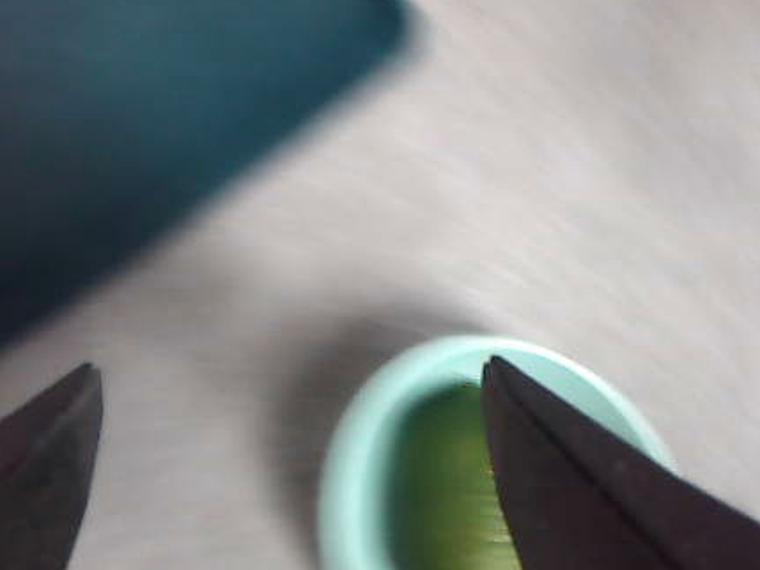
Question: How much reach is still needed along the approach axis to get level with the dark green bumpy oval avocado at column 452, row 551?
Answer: 3.7 in

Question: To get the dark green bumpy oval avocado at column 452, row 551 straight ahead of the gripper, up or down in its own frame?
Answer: down

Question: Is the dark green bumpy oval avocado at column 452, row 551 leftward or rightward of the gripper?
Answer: right

